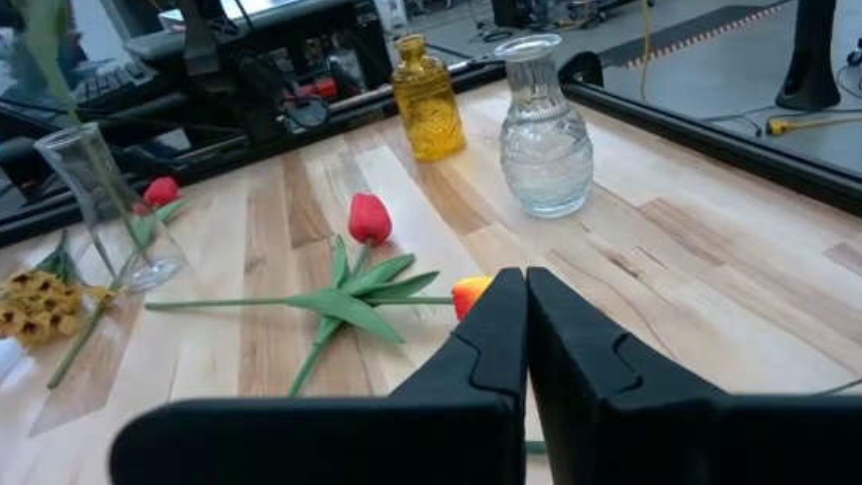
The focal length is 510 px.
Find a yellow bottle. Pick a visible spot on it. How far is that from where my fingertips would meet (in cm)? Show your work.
Where the fingertips would meet: pixel (526, 291), depth ~ 10.9 cm
Yellow bottle: pixel (423, 82), depth ~ 52.6 cm
Forward = object depth - fingertip depth = 52.6 - 10.9 = 41.7 cm
Right of the fingertips ~ -6.7 cm
Down from the fingertips ~ -14.7 cm
Straight-line distance = sqrt(forward**2 + right**2 + down**2) = sqrt(41.7**2 + (-6.7)**2 + (-14.7)**2) = 44.7 cm
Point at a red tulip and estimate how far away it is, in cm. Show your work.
Position in the image: (369, 225)
Opposite edges: (366, 244), (375, 195)
Size in the image = sqrt((375 - 366)**2 + (244 - 195)**2) = 50 px
True size ~ 4.2 cm
Distance from the camera = focal length * true size / size in the image = 510 * 4.2 / 50 = 42.8 cm
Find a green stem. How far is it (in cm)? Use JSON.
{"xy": [237, 302], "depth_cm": 39.2}
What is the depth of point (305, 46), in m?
1.205
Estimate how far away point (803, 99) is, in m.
2.561
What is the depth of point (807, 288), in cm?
28.6
